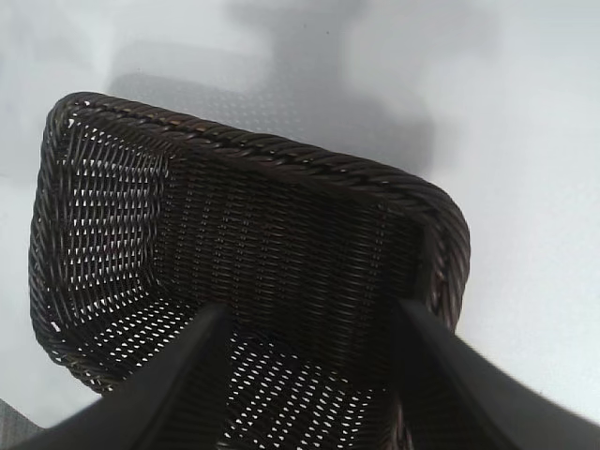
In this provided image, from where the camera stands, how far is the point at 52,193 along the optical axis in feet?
1.144

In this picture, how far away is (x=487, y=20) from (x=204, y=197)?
0.244 meters

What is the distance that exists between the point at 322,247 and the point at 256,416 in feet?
0.403

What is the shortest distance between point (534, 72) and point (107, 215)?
32.4 centimetres

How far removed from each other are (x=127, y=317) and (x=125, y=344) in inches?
1.16

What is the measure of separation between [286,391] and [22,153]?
0.355 meters

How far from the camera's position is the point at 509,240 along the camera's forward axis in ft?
1.011

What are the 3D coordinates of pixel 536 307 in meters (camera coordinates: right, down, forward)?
(0.147, 0.058, 0.304)

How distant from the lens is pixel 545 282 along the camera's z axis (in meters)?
0.301

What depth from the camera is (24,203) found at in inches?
19.26

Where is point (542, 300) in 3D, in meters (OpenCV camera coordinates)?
(0.150, 0.054, 0.303)

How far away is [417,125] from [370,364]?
17.0 cm

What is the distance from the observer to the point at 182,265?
411 mm

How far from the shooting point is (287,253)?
0.368 m

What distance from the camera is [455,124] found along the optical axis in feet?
1.042

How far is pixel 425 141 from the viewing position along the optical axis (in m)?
0.326

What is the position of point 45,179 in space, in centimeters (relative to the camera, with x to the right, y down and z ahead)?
(-18.1, -2.5, 34.3)

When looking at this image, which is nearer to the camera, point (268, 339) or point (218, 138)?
point (218, 138)

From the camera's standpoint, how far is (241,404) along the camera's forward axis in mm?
323
